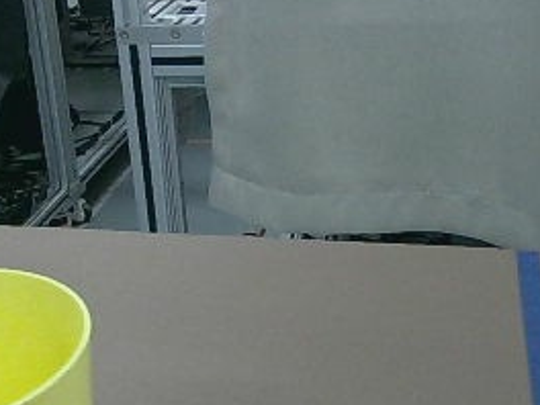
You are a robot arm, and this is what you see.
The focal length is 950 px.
closest to lens, the spot at pixel (373, 332) or the spot at pixel (536, 41): The spot at pixel (373, 332).
Distance (the spot at pixel (536, 41), the spot at pixel (168, 363)): 66.0 cm.
range the spot at pixel (344, 154) to the spot at pixel (240, 68): 14.7 cm.
proximity winner the spot at pixel (168, 363) vs the spot at pixel (240, 68): The spot at pixel (168, 363).
3D dist the spot at pixel (307, 60) to the spot at pixel (373, 332): 63.2 cm.
estimated depth of the spot at pixel (344, 154): 103.4 cm.
